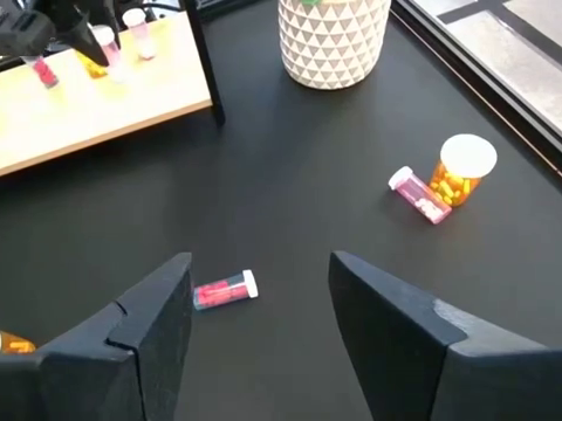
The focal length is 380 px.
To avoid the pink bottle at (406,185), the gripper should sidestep left.
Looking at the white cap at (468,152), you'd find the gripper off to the left in this shot.
